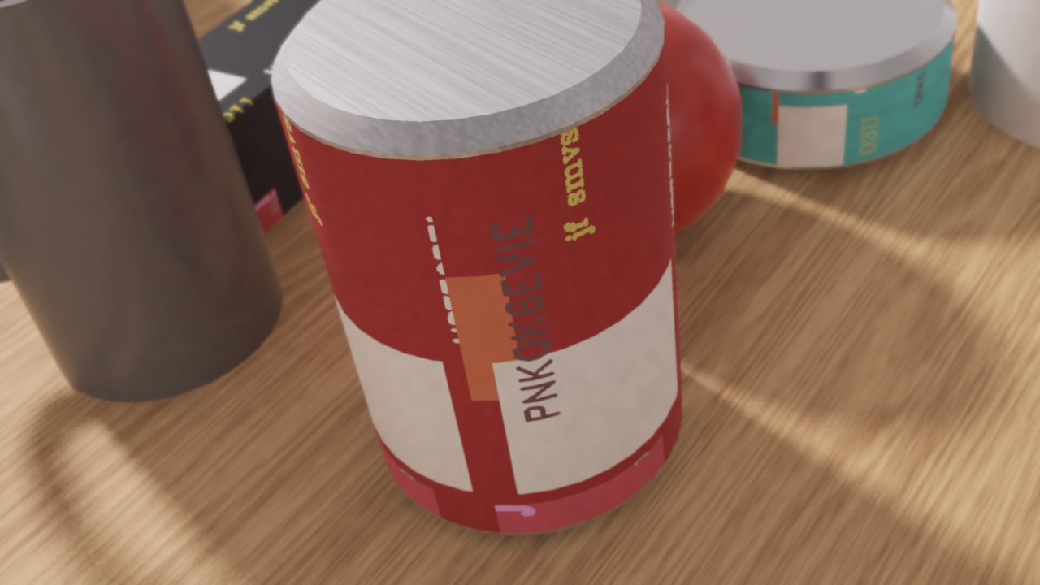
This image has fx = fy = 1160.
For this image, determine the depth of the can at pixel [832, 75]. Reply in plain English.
About 32.6cm.
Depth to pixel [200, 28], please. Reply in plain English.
Approximately 47.3cm.
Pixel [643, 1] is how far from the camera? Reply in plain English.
About 21.4cm from the camera.
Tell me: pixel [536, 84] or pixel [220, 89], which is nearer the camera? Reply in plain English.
That's pixel [536, 84].
